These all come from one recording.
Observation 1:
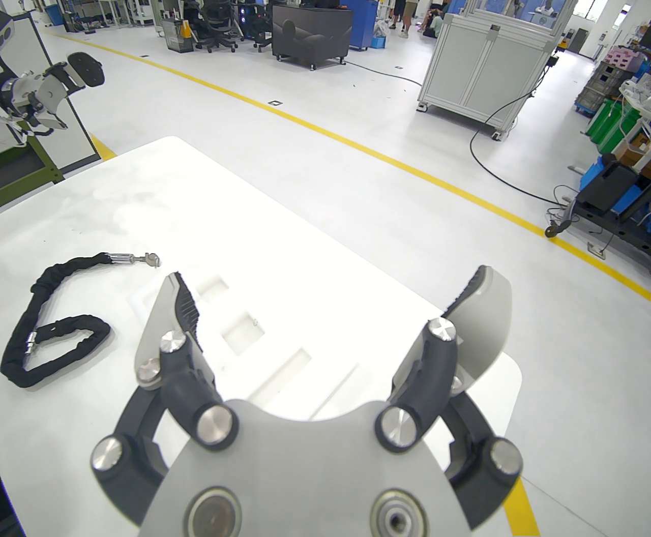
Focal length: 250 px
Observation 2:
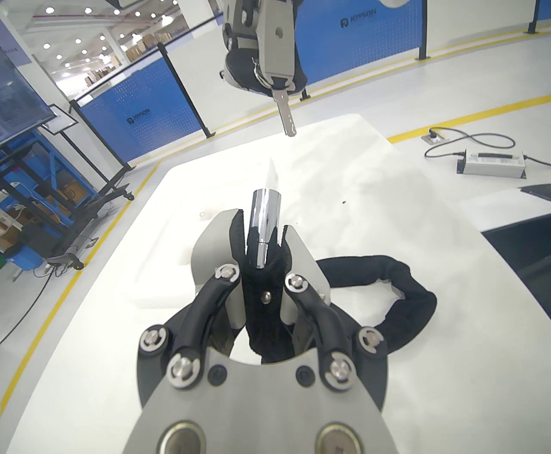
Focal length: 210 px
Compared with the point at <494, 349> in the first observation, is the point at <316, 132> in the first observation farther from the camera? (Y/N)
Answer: Y.
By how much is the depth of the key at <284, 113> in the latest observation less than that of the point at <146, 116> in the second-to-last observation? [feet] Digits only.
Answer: 6.2
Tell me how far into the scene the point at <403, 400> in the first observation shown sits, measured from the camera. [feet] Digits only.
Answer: 0.2
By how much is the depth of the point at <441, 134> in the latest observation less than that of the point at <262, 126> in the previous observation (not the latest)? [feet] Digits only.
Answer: 2.5
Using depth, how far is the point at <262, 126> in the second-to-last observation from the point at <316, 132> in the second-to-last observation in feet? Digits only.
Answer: 1.5
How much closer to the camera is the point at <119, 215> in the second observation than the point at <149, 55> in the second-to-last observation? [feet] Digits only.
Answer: 3.0
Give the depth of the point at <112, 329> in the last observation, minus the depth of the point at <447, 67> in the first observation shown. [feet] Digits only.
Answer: -6.2
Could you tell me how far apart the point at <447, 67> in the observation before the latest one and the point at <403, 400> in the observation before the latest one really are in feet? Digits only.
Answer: 10.2
